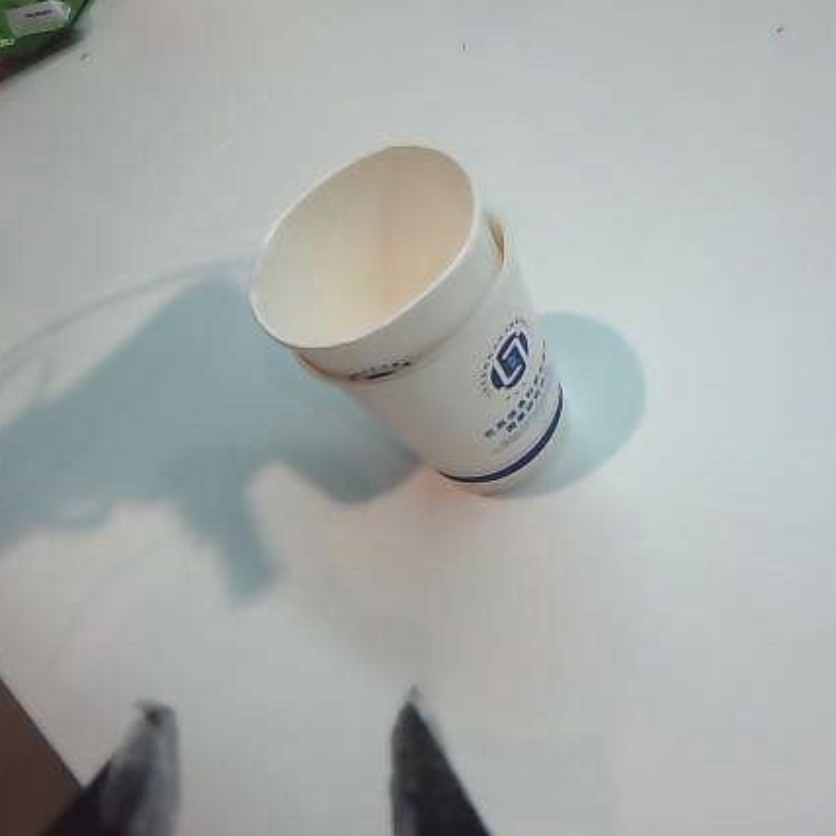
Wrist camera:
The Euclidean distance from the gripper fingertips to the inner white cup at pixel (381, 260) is 20 cm.
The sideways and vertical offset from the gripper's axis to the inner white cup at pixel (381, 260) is 1 cm to the right and 4 cm down.
